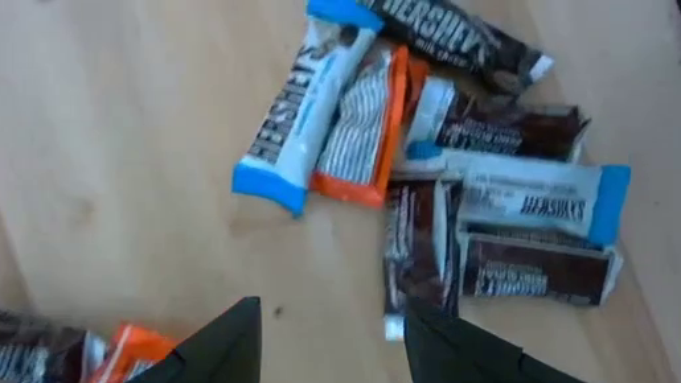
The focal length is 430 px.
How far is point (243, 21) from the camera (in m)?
0.19
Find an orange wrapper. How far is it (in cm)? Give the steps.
Position in the image: (364, 139)
Edge pixels: (345, 200), (388, 46)
Size in the image = √((388 - 345)² + (200 - 46)²) = 160 px
Real size ≈ 6.5 cm
Depth = focal length × real size / size in the image = 430 × 6.5 / 160 = 17.5 cm
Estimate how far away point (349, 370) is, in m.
0.18
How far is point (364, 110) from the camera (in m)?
0.17
